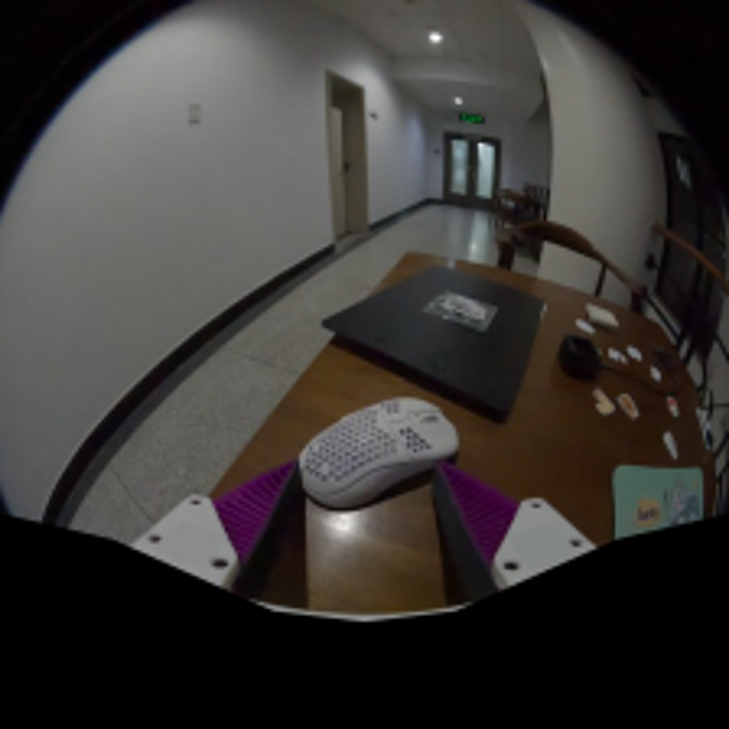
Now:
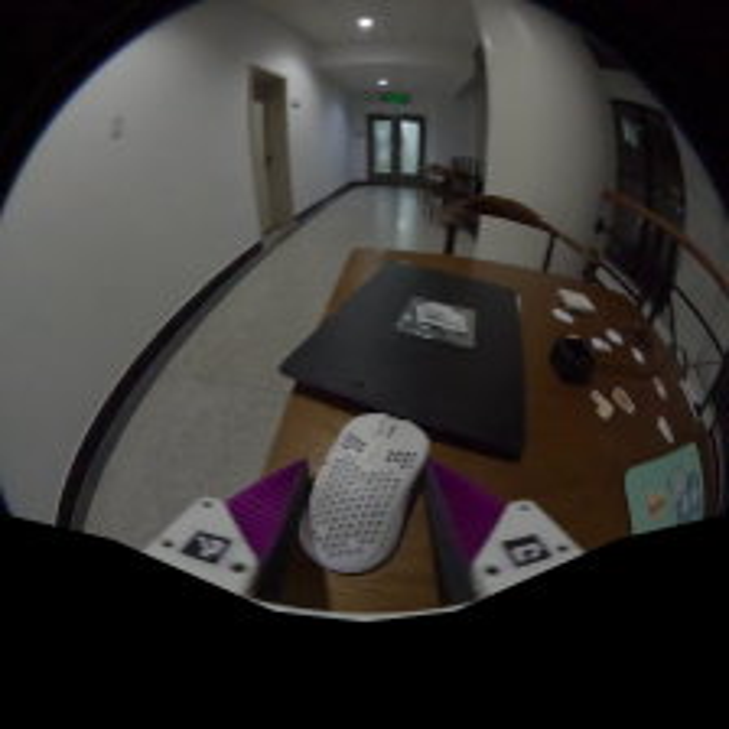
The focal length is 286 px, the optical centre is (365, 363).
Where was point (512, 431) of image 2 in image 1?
[501, 394]
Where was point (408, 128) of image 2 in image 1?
[484, 150]
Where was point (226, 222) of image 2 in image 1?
[300, 221]
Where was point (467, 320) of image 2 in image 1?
[487, 312]
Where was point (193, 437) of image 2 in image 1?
[238, 410]
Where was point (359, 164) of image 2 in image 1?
[436, 182]
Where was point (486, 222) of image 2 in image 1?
[547, 249]
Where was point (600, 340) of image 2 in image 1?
[618, 352]
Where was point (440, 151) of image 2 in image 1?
[514, 177]
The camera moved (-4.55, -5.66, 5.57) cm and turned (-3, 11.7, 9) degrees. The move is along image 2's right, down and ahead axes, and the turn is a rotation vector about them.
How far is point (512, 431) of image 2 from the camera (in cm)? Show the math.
Same point in image 1: (501, 394)
Lens distortion: too large to triangulate
Depth ≈ 20.9 cm
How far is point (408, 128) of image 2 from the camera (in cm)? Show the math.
Same point in image 1: (484, 150)
Lens distortion: too large to triangulate
Depth ≈ 480.2 cm
